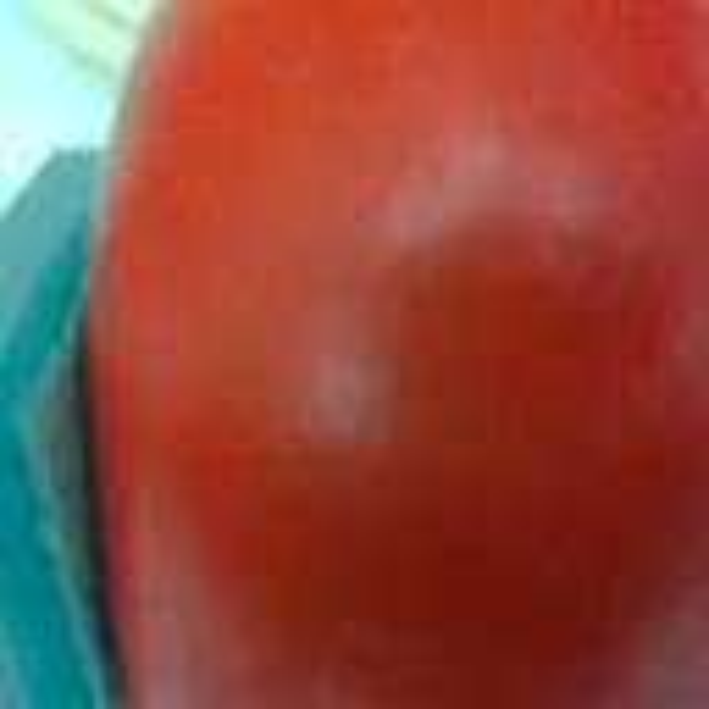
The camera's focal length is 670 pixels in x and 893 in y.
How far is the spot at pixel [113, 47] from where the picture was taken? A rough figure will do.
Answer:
211 mm
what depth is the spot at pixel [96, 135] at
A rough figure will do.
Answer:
220 mm
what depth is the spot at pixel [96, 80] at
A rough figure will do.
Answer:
213 mm
